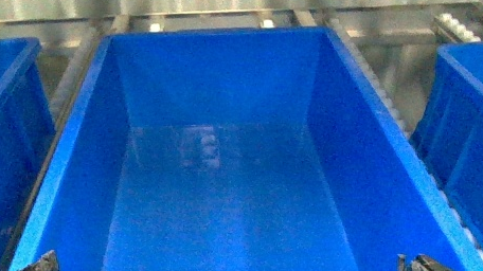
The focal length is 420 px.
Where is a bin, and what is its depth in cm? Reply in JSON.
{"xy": [233, 197], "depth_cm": 63.1}
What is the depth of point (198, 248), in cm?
55.6
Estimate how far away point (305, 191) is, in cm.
63.4
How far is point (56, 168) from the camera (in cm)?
40.7
